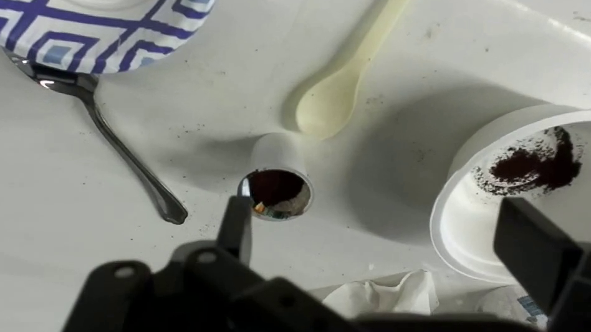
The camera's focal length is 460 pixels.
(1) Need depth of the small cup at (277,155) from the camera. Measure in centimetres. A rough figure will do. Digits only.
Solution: 30
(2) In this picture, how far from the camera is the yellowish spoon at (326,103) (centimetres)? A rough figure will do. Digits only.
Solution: 30
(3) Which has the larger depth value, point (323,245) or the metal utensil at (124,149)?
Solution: point (323,245)
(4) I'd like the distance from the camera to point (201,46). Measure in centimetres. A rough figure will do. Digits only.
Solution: 28
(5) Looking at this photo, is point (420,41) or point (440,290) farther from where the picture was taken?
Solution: point (440,290)
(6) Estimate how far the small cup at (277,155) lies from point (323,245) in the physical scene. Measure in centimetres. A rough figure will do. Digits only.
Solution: 13
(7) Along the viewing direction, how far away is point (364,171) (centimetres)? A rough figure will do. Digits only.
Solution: 35
